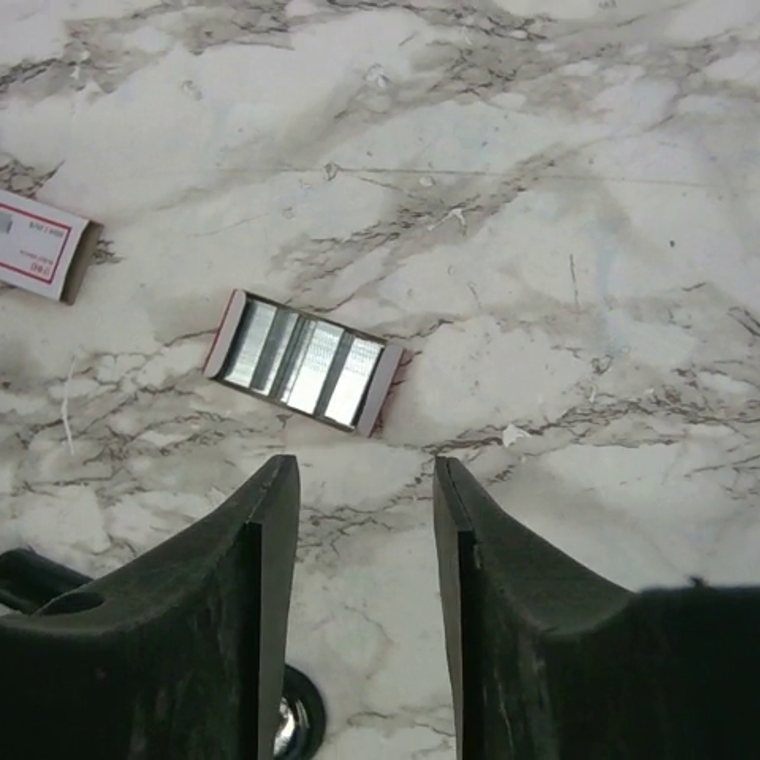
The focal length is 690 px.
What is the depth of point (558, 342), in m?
0.265
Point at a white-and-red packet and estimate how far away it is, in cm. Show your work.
Location: (13, 238)
Edges: (4, 280), (32, 201)
Span in the image = sqrt((32 - 4)**2 + (280 - 201)**2) = 84 px
True span ~ 3.8 cm
Distance from the camera = focal length * true span / span in the image = 690 * 3.8 / 84 = 31.2 cm
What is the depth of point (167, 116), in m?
0.309
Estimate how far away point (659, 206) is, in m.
0.263
